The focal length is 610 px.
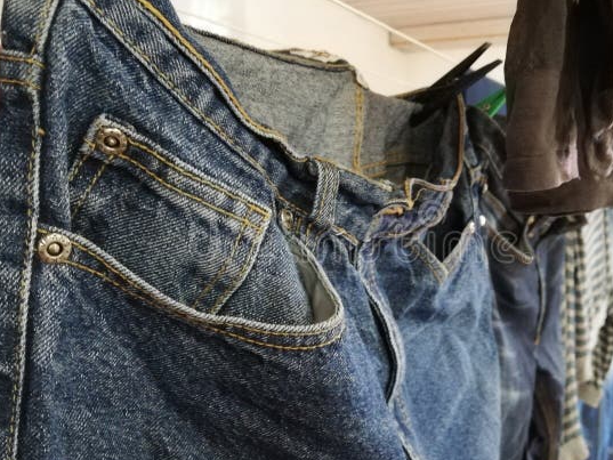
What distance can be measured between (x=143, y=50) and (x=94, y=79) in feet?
0.11

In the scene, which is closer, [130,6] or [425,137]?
[130,6]

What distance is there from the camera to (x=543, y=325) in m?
0.91

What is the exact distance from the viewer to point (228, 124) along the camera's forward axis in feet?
1.37

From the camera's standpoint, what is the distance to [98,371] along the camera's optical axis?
1.22ft

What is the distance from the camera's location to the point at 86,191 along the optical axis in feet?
1.20

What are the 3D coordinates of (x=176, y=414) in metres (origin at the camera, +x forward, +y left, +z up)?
(0.40, 0.08, -0.12)

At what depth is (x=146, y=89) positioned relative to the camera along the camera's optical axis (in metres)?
0.37

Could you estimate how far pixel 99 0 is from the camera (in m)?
0.35

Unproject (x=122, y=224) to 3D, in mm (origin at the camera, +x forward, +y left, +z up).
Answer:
(375, 109, 3)

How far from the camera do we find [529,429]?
96 cm

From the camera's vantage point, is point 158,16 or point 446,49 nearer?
point 158,16

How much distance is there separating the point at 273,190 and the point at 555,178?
252 mm

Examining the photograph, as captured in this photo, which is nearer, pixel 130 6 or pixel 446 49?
pixel 130 6

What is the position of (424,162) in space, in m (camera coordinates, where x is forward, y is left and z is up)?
(0.77, -0.15, 0.09)

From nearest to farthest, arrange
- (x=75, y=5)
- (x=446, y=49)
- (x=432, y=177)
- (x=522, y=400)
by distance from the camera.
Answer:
1. (x=75, y=5)
2. (x=432, y=177)
3. (x=522, y=400)
4. (x=446, y=49)

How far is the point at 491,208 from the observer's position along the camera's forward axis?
79cm

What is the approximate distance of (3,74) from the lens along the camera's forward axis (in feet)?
1.09

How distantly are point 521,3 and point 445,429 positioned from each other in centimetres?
43

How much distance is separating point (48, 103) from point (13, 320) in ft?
0.38

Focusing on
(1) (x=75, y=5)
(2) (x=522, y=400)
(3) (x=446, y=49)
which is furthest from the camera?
(3) (x=446, y=49)

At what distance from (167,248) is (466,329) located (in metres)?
0.44

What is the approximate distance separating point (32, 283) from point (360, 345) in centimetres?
23
